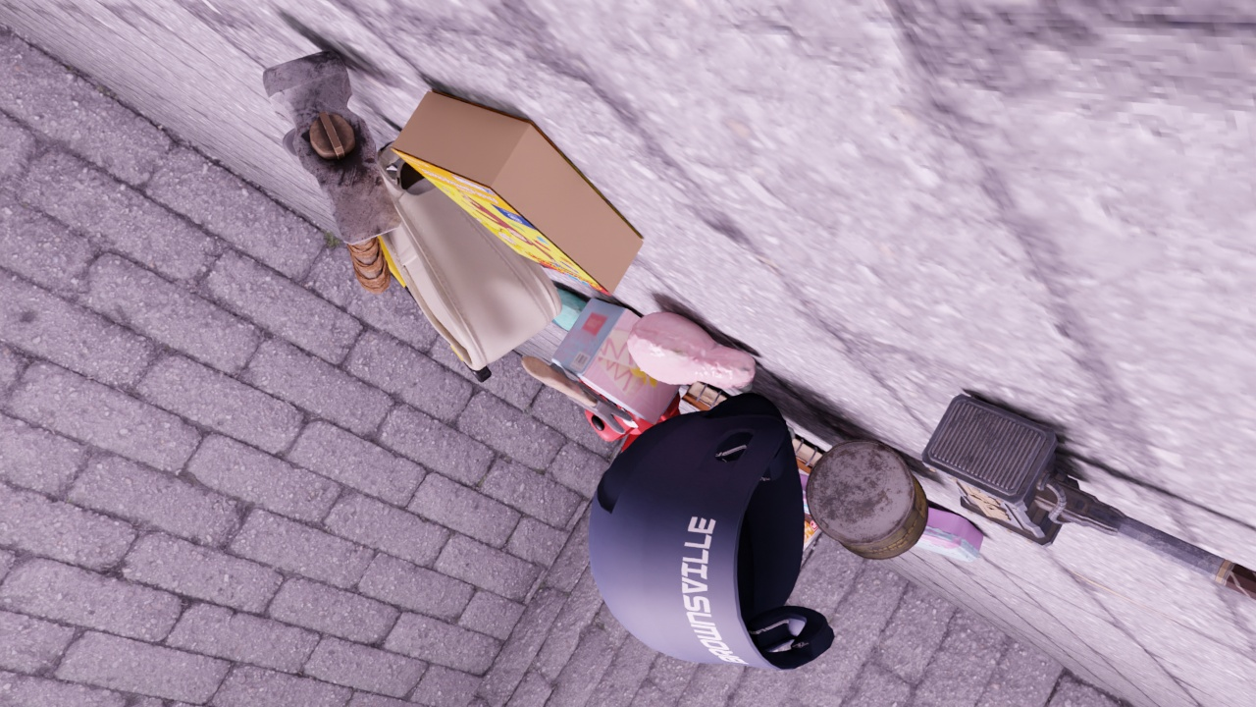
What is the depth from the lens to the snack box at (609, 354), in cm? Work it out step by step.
Edges: (575, 321), (677, 395)
Real size across the line of sight ≈ 12.4 cm
Size in the image = √((677 - 575)² + (395 - 321)²) = 126 px
Focal length ≈ 900 px
Depth = focal length · real size / size in the image = 900 · 12.4 / 126 = 88.6 cm
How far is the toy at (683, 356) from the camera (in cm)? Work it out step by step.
Edges: (632, 326), (749, 384)
Real size across the line of sight ≈ 10.5 cm
Size in the image = √((749 - 632)² + (384 - 326)²) = 131 px
Depth = focal length · real size / size in the image = 900 · 10.5 / 131 = 72.1 cm
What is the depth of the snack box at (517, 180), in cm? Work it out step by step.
Edges: (420, 102), (627, 271)
Real size across the line of sight ≈ 15.6 cm
Size in the image = √((627 - 420)² + (271 - 102)²) = 267 px
Depth = focal length · real size / size in the image = 900 · 15.6 / 267 = 52.6 cm
